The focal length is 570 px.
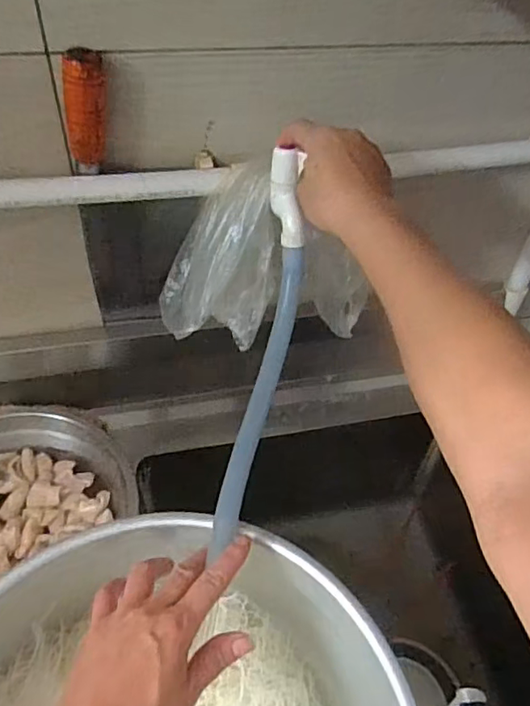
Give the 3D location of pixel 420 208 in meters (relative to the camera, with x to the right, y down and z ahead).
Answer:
(0.231, -0.216, 0.842)

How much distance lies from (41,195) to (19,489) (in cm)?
33.6

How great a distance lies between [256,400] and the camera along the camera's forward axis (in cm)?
49.8

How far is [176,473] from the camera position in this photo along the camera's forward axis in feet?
2.905

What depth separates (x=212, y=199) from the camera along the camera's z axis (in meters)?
0.549

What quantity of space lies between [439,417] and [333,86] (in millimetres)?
513

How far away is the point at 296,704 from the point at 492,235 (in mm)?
630

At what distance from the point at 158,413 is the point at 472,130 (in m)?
0.575

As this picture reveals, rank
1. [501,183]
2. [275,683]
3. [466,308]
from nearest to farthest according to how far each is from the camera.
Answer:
[466,308], [275,683], [501,183]

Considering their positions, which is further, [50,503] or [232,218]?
[50,503]

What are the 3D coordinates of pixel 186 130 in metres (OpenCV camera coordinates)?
(-0.076, -0.216, 0.550)

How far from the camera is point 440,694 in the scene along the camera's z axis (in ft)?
2.466

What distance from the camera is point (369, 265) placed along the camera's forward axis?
1.246 feet

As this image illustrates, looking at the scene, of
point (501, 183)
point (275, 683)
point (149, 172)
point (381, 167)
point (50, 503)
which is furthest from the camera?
point (501, 183)

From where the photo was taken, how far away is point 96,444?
2.192 ft

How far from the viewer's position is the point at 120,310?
2.222ft

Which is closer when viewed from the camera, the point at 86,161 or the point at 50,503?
the point at 86,161

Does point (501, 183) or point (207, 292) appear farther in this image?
point (501, 183)

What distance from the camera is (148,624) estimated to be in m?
0.368

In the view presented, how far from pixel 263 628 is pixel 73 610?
16.8cm

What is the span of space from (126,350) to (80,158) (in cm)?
34.2

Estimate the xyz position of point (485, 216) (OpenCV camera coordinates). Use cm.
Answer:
(30.7, -19.1, 79.1)

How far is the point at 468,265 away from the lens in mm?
836
